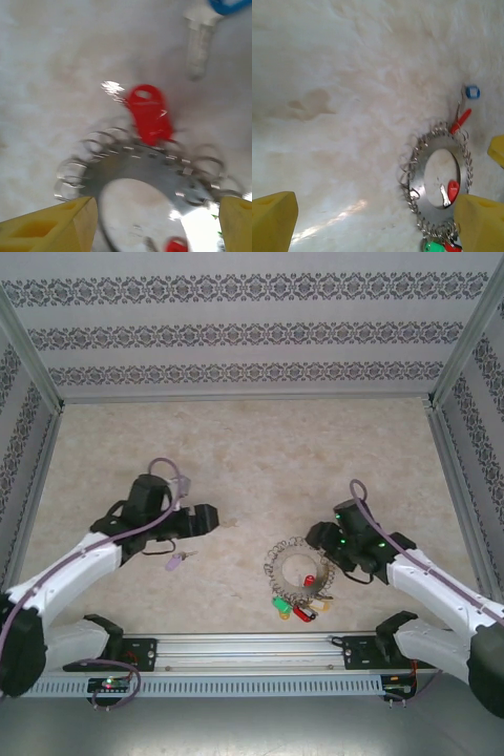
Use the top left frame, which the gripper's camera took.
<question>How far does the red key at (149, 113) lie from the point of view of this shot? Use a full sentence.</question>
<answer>The distance from the camera to the red key at (149, 113) is 12.0 centimeters.</answer>
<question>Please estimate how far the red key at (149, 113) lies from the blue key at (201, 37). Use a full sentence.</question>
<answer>The distance separating the red key at (149, 113) and the blue key at (201, 37) is roughly 5.3 centimeters.</answer>
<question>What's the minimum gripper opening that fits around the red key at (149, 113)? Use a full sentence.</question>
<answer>From the image, the width of the red key at (149, 113) is estimated at 2.0 centimeters.</answer>
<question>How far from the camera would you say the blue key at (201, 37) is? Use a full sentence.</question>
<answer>The estimated depth of the blue key at (201, 37) from the camera is 11.7 centimeters.</answer>
